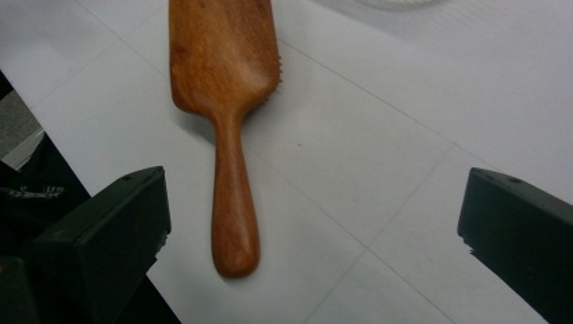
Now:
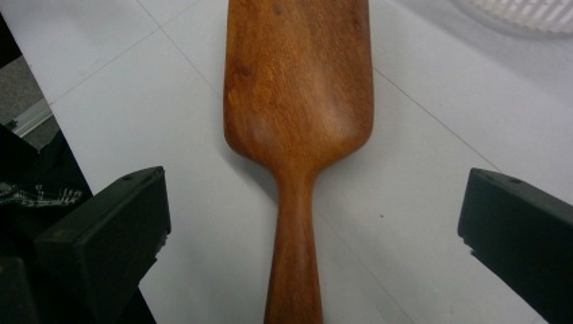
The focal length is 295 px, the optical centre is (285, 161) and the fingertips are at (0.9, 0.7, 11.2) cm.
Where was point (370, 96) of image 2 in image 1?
[275, 54]
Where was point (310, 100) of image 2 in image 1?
[229, 61]
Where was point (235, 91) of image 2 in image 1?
[177, 65]
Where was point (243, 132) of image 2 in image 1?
[185, 92]
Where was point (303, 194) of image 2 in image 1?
[232, 127]
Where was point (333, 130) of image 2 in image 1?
[248, 79]
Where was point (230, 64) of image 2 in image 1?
[172, 47]
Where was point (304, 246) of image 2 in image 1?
[236, 165]
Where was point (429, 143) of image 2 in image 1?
[333, 91]
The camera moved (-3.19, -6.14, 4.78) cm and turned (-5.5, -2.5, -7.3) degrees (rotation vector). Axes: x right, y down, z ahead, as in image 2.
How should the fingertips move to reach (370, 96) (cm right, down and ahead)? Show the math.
Match in image 1: (275, 54)
Lens distortion: small
With the camera's turn undone = (275, 54) rotated by (5.5, 2.5, 7.3) degrees = (304, 21)
Parallax in y = 21 - 96 = -75 px
Pixels from centre = 21 - 161 = -140 px
Depth = (focal length * move down - pixels from centre * move ahead) / parallax = (295 * (-6.14) - (-140) * 4.78) / (-75) = (-1811.3 - (-669.2)) / (-75) = -1142.1 / (-75) = 15.2 cm
Right of the camera = (x - centre x) * depth / focal length = (370 - 285) * 15.2 / 295 = 4.4 cm
Down from the camera = (y - centre y) * depth / focal length = (96 - 161) * 15.2 / 295 = -3.3 cm
From the fingertips = (right, down, depth) - fingertips = (4.4, -3.3, 15.2) - (0.9, 0.7, 11.2) = (3.5, -4.0, 4.0) cm
Between the fingers? no
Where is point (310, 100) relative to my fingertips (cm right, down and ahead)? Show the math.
Match in image 1: (229, 61)
Lens distortion: small
With the camera's turn undone = (229, 61) rotated by (5.5, 2.5, 7.3) degrees = (256, 23)
Parallax in y = 23 - 100 = -77 px
Pixels from centre = 23 - 161 = -138 px
Depth = (focal length * move down - pixels from centre * move ahead) / parallax = (295 * (-6.14) - (-138) * 4.78) / (-77) = (-1811.3 - (-659.64)) / (-77) = -1151.66 / (-77) = 15.0 cm
Right of the camera = (x - centre x) * depth / focal length = (310 - 285) * 15.0 / 295 = 1.3 cm
Down from the camera = (y - centre y) * depth / focal length = (100 - 161) * 15.0 / 295 = -3.1 cm
From the fingertips = (right, down, depth) - fingertips = (1.3, -3.1, 15.0) - (0.9, 0.7, 11.2) = (0.4, -3.8, 3.8) cm
Between the fingers? no
